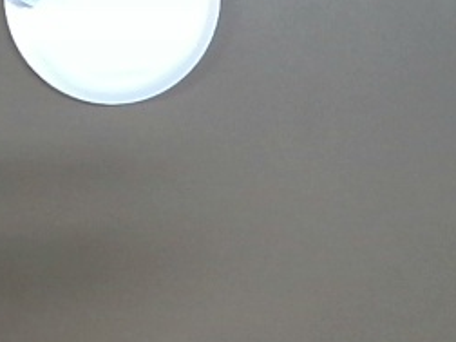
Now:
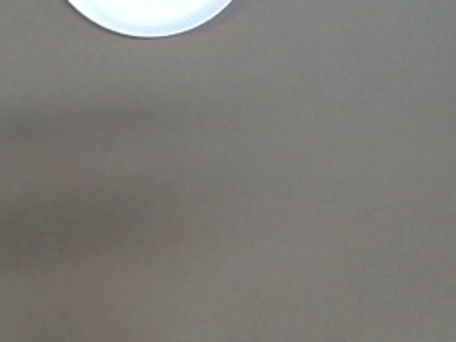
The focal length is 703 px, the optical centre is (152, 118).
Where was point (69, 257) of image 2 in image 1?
[23, 319]
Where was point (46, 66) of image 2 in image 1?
[6, 128]
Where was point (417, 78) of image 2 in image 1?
[365, 150]
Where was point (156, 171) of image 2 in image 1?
[112, 234]
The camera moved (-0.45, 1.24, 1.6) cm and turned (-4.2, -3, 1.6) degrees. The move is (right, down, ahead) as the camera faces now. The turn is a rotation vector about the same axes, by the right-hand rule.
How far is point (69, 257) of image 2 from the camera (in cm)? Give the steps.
Match in image 1: (23, 319)
Lens distortion: small
With the camera's turn undone = (23, 319) rotated by (4.2, 3, -1.6) degrees = (67, 266)
Shift in y = 266 − 257 = 9 px, too small to triangulate
Depth by eye ≈ 65.0 cm
